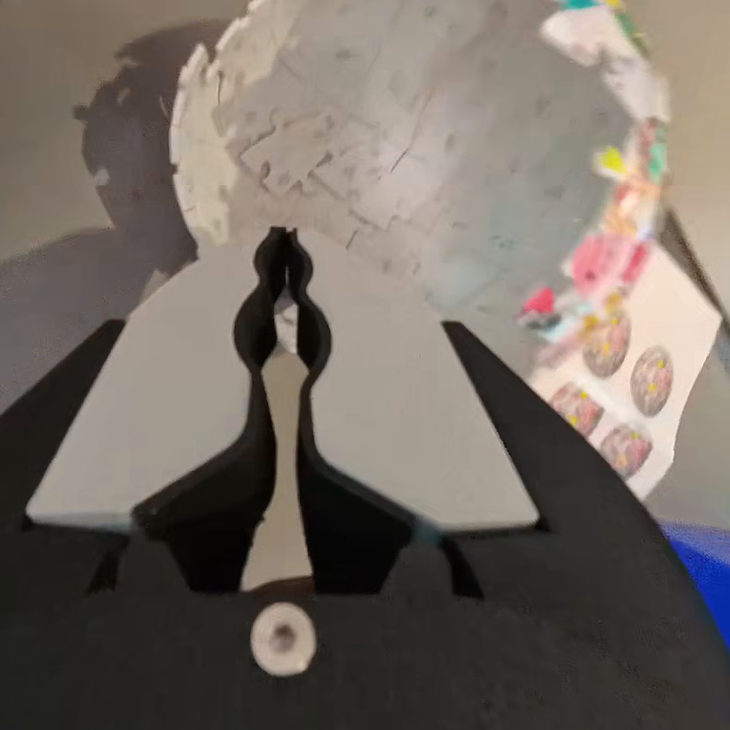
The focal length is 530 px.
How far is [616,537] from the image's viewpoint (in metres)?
0.071

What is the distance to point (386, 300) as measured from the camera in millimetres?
100

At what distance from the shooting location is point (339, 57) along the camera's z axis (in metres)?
0.133

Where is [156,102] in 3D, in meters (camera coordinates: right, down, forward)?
(-0.076, -0.096, 0.167)

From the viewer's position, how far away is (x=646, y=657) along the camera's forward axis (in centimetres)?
6.2

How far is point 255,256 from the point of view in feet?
0.351

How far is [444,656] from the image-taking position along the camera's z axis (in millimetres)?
55

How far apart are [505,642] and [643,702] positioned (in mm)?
12

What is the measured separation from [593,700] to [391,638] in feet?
0.057

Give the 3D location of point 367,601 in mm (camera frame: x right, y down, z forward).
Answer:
(-1, 23, 58)

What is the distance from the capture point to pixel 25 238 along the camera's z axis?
157mm

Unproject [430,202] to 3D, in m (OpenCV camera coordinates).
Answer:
(0.017, -0.046, 0.142)

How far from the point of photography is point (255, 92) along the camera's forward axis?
0.462 ft

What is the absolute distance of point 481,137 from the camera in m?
0.130
